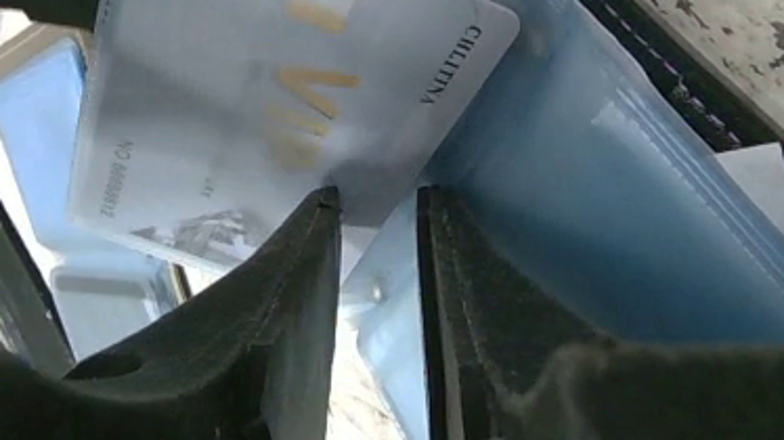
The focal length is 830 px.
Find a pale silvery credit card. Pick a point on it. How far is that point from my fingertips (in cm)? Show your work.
Where the fingertips would meet: at (389, 206), depth ~ 14.9 cm
Pale silvery credit card: at (286, 55), depth ~ 12.7 cm
Forward = object depth - fingertip depth = 12.7 - 14.9 = -2.2 cm
Right of the fingertips ~ -1.5 cm
Down from the fingertips ~ -2.6 cm
Straight-line distance = sqrt(forward**2 + right**2 + down**2) = sqrt((-2.2)**2 + (-1.5)**2 + (-2.6)**2) = 3.7 cm
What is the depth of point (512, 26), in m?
0.12
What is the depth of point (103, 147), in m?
0.14
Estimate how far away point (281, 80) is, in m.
0.13
